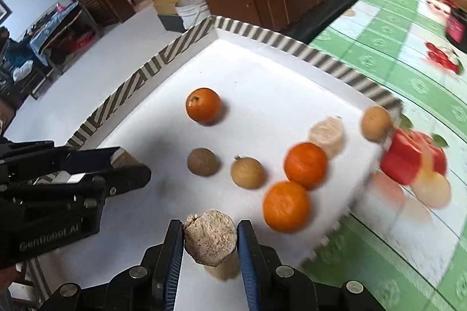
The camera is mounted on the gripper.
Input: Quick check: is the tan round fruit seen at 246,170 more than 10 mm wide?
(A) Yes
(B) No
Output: (A)
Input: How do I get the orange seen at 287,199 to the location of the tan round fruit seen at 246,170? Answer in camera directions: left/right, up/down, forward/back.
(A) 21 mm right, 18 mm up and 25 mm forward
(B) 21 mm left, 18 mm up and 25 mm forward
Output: (B)
